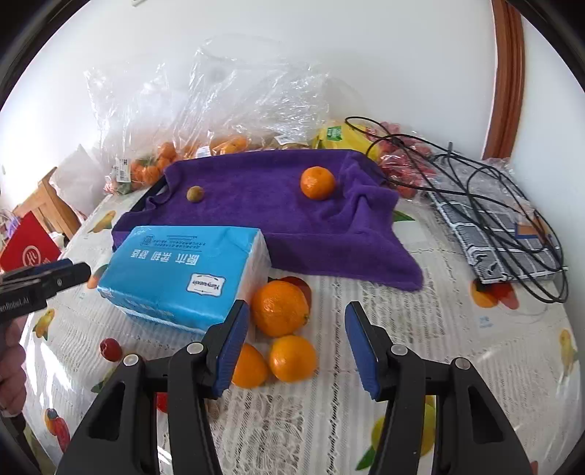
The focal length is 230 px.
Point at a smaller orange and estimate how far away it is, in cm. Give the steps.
Location: (317, 182)
Endpoints: (299, 183), (335, 183)
Apparent span = 335 − 299 = 36 px
True span ≈ 4.5 cm
Depth = focal length × true span ÷ apparent span = 230 × 4.5 ÷ 36 = 28.8 cm
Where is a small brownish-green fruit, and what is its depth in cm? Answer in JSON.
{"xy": [195, 193], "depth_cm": 30.6}
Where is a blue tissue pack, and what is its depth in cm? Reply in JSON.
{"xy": [183, 271], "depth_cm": 15.1}
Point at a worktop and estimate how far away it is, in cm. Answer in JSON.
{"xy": [457, 350], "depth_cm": 14.3}
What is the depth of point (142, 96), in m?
0.314
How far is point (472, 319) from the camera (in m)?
0.157
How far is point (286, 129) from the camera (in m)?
0.352
